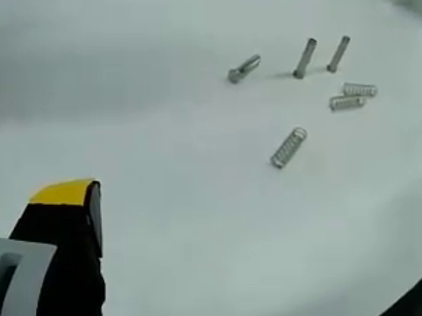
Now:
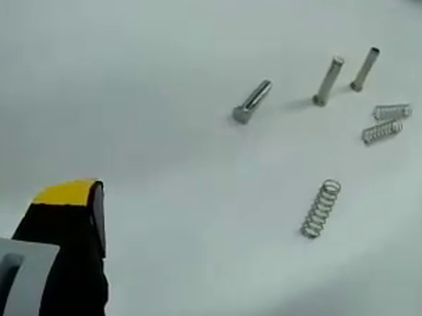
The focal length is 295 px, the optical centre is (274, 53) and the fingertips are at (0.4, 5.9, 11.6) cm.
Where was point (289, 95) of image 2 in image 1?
[274, 69]
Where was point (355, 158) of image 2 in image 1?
[322, 118]
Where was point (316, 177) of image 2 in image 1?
[287, 125]
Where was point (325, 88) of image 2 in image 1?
[302, 64]
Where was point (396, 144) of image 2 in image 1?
[360, 114]
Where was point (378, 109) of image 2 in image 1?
[346, 85]
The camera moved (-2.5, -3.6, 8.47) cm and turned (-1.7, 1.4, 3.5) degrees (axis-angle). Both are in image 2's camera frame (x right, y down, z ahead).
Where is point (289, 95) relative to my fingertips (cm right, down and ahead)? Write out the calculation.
In image 1: (274, 69)
Lens distortion: small
Without the rotation = (274, 69) rotated by (1.7, -1.4, -3.5) degrees = (268, 60)
Disparity in y = 60 - 95 = -35 px
Pixels from centre = 60 - 53 = 7 px
Depth = (focal length · move down - pixels from centre · move ahead) / disparity = (295 · (-3.6) - 7 · 8.47) / (-35) = (-1062 - 59.29) / (-35) = -1121.29 / (-35) = 32.0 cm
Right of the camera = (x - centre x) · depth / focal length = (289 - 274) · 32.0 / 295 = 1.6 cm
Down from the camera = (y - centre y) · depth / focal length = (95 - 53) · 32.0 / 295 = 4.6 cm
From the fingertips = (right, down, depth) - fingertips = (1.6, 4.6, 32.0) - (0.4, 5.9, 11.6) = (1.2, -1.3, 20.4) cm
If I closed now, would that point be between the fingertips? no
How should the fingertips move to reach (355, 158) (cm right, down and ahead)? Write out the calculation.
In image 1: (322, 118)
Lens distortion: too large to triangulate
Depth by eye ≈ 26.2 cm
Right of the camera ≈ 7.7 cm
Down from the camera ≈ 10.0 cm
From the fingertips = (right, down, depth) - fingertips = (7.7, 10.0, 26.2) - (0.4, 5.9, 11.6) = (7.3, 4.1, 14.6) cm
If I closed now, would that point be between the fingertips? no
